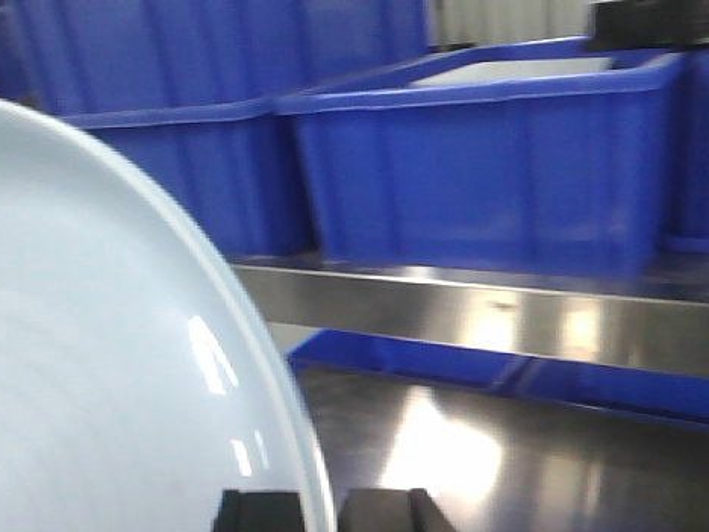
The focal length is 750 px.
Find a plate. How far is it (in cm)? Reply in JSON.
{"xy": [64, 375], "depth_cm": 15.3}
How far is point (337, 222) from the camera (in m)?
0.768
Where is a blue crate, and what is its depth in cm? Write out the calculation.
Position in the image: (535, 175)
Edges: (300, 146), (668, 160)
Size in pixels = √((668 - 300)² + (160 - 146)²) = 368 px
True size ≈ 32.9 cm
Distance from the camera = focal length × true size / size in pixels = 750 × 32.9 / 368 = 67.1 cm
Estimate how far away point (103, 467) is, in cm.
15.2
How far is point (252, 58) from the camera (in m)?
0.773
